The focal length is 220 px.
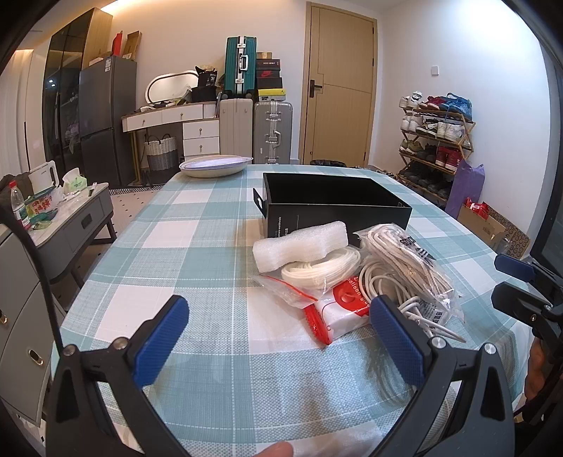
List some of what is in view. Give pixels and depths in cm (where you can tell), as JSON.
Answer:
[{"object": "shallow white dish", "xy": [216, 165]}, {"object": "shoe rack", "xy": [436, 140], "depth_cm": 121.0}, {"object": "low grey side table", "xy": [70, 217]}, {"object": "open black box", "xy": [334, 200]}]

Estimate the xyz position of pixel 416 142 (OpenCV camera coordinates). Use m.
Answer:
(1.184, -0.799, 1.491)

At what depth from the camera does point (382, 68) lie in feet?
6.095

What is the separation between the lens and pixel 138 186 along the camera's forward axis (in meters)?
1.802

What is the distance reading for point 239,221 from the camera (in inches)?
13.07

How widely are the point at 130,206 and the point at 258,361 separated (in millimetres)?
1780

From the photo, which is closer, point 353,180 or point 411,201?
point 353,180

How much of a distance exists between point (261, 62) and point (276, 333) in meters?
2.227

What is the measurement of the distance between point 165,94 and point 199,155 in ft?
3.048

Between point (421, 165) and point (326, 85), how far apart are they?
1379mm

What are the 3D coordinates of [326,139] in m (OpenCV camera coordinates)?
(0.555, -1.126, 2.376)

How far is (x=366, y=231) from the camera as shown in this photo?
0.572ft

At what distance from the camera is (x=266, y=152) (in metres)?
1.877

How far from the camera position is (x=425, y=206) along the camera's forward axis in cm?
46.2

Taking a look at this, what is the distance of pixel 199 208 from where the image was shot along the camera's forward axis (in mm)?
366

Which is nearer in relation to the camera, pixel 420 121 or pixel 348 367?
pixel 348 367

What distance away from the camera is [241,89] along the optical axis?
62.43 inches

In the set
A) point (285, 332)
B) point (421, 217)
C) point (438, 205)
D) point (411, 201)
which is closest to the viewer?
point (285, 332)
